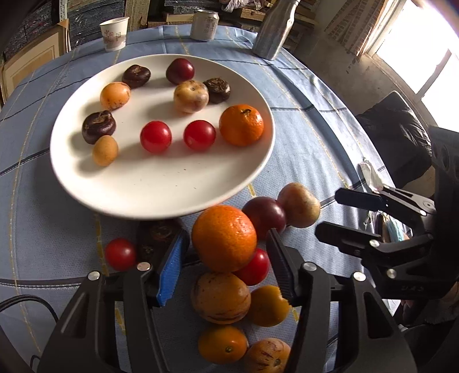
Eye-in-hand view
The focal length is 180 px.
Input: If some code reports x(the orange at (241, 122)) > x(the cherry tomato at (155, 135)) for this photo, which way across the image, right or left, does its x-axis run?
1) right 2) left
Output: 1) right
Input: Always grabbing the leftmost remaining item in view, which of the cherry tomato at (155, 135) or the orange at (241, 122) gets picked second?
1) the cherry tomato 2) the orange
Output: 2) the orange
